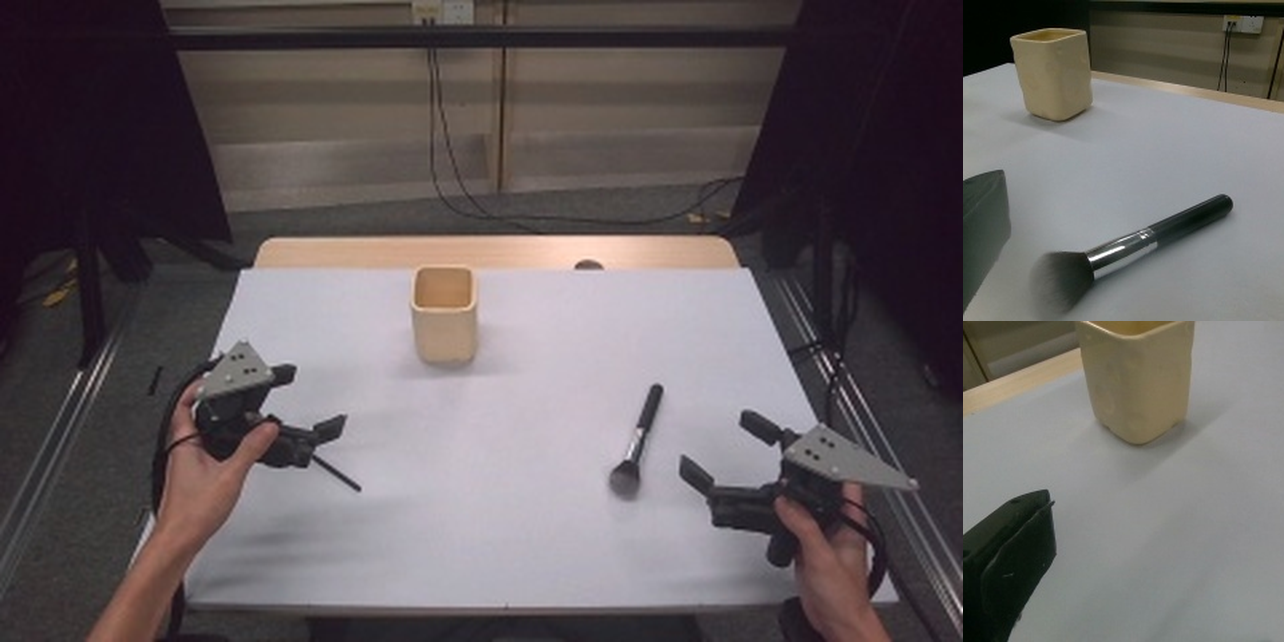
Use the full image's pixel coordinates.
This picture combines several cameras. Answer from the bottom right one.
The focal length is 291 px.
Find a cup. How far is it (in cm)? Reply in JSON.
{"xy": [1136, 377], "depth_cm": 22.8}
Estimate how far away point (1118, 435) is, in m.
0.29
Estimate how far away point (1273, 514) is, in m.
0.23
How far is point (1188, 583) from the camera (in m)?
0.20
